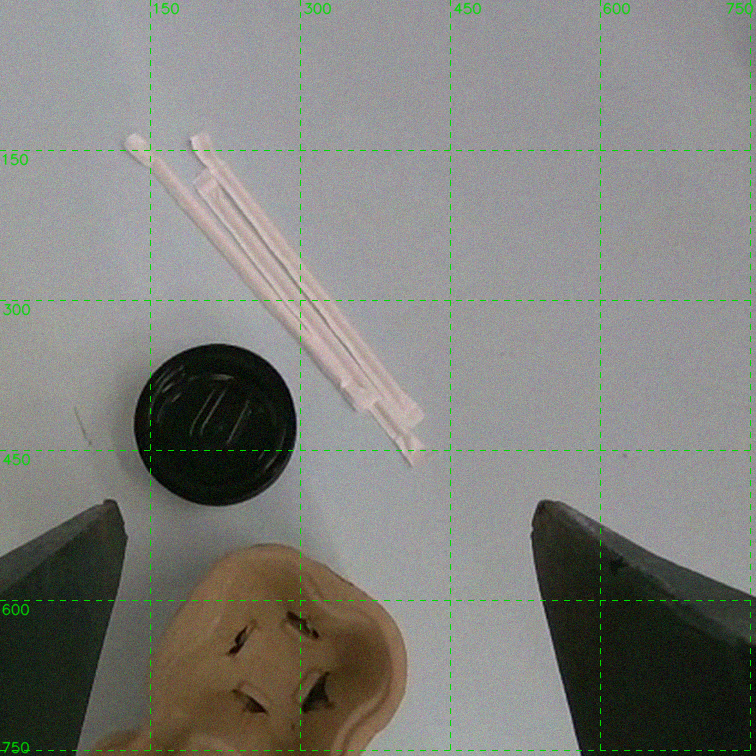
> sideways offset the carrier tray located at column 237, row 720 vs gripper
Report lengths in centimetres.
left 4.3
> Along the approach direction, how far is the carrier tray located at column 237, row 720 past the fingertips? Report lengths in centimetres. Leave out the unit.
2.6
